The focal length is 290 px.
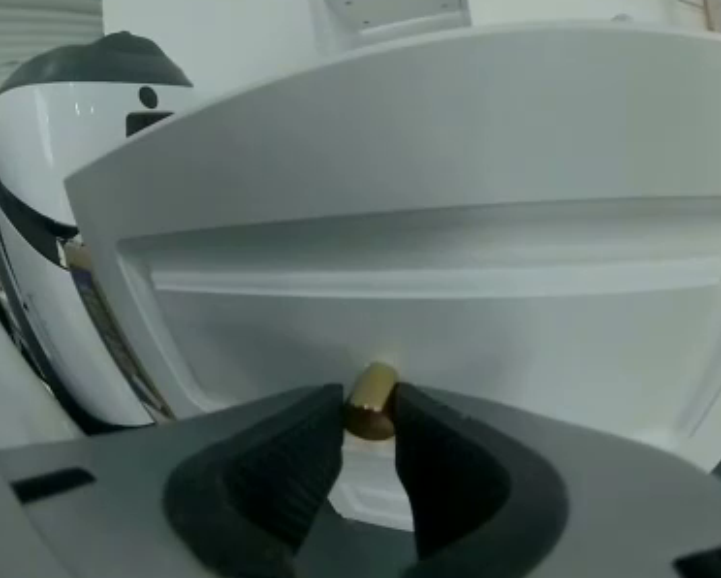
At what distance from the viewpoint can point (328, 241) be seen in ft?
0.352

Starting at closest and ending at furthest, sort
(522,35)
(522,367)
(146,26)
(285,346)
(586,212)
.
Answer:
(522,35), (586,212), (522,367), (285,346), (146,26)

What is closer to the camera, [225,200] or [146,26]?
[225,200]

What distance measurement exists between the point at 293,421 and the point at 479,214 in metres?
0.087

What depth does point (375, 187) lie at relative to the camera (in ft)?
0.303

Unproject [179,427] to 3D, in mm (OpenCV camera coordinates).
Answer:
(-47, 38, 69)

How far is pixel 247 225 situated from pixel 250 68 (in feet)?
3.024

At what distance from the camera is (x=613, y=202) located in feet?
0.237

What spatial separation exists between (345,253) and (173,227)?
8.2cm

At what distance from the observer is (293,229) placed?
10.8 centimetres

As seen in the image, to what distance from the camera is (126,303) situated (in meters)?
0.151

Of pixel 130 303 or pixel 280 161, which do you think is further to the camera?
pixel 130 303

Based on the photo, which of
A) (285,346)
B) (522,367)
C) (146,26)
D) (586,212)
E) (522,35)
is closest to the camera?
(522,35)

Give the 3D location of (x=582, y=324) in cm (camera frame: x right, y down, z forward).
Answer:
(8.3, 1.6, 9.5)

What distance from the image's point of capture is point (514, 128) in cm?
7.1

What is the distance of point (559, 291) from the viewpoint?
9.3 cm

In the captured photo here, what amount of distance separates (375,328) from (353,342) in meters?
0.012

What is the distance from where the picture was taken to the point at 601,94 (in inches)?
2.25

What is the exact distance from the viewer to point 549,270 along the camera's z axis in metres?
0.092

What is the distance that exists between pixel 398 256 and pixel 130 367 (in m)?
0.435

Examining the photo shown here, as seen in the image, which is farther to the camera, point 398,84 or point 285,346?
point 285,346

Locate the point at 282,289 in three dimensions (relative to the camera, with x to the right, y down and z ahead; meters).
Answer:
(-0.032, 0.001, 0.119)

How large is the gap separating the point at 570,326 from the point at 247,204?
5.19 inches
